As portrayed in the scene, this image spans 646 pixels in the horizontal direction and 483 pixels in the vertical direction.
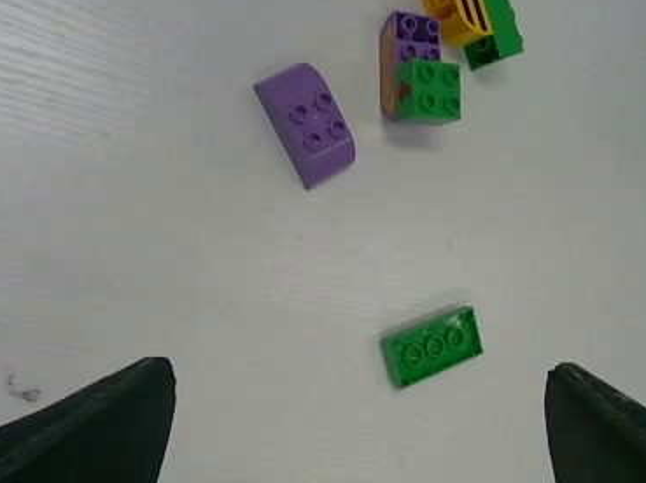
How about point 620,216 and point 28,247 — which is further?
point 620,216

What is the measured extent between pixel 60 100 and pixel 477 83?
245mm

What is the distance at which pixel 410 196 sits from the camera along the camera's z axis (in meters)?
0.414

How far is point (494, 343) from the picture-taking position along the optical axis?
437 mm

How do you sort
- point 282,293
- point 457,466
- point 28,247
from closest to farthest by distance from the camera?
point 28,247, point 282,293, point 457,466

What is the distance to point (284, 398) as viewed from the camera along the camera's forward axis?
0.377 metres

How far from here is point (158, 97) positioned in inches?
14.02

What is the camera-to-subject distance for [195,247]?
1.183ft

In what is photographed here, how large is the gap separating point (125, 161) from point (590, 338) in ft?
1.086

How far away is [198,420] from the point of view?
358mm

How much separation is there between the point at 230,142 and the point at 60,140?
0.082 metres

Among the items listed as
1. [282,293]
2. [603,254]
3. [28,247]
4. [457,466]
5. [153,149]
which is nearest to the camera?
[28,247]

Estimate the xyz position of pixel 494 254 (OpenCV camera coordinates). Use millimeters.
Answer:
(112, 9, 439)

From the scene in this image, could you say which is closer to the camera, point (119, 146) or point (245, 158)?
point (119, 146)

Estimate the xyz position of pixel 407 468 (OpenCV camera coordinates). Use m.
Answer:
(0.052, 0.139, 0.408)

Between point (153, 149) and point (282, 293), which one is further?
point (282, 293)

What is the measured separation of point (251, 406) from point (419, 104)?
7.38 inches

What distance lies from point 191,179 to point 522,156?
0.721ft

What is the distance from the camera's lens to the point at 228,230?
1.209 ft

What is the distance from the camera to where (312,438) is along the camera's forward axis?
38.4cm

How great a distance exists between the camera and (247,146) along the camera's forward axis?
14.72 inches

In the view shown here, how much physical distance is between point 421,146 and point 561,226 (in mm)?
123

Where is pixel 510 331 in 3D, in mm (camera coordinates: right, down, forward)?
(124, 60, 442)
